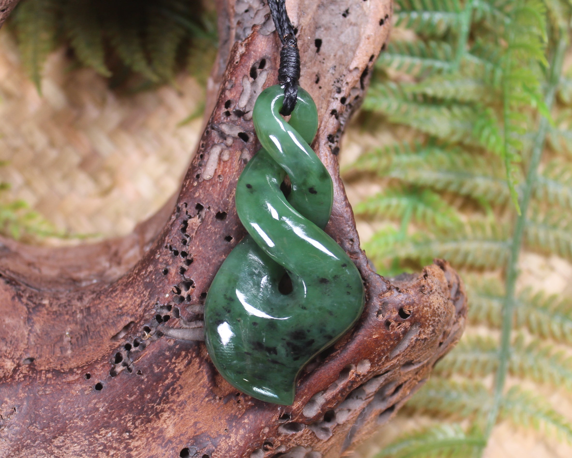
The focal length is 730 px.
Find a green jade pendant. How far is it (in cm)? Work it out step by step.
Location: (275, 249)
Opposite edges: (269, 401), (298, 89)
Span in the image = sqrt((298 - 269)^2 + (401 - 89)^2) = 313 px
Actual span ≈ 5.2 cm
Depth = focal length * actual span / span in the image = 730 * 5.2 / 313 = 12.1 cm
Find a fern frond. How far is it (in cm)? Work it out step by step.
Location: (438, 170)
Opposite edges: (360, 156), (505, 183)
Span in the image = sqrt((505 - 360)^2 + (183 - 156)^2) = 147 px
Actual span ≈ 3.5 cm
Depth = focal length * actual span / span in the image = 730 * 3.5 / 147 = 17.4 cm
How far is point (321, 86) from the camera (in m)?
0.13
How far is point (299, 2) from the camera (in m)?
0.13
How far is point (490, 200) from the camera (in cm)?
17.9
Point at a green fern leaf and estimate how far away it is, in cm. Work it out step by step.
Location: (451, 246)
Opposite edges: (366, 249), (509, 244)
Span in the image = sqrt((509 - 366)^2 + (249 - 244)^2) = 143 px
Actual span ≈ 3.4 cm
Depth = focal length * actual span / span in the image = 730 * 3.4 / 143 = 17.4 cm
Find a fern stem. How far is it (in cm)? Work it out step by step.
Location: (519, 236)
Opposite edges: (488, 437), (562, 30)
Span in the image = sqrt((562 - 488)^2 + (437 - 30)^2) = 414 px
Actual span ≈ 9.8 cm
Depth = focal length * actual span / span in the image = 730 * 9.8 / 414 = 17.3 cm
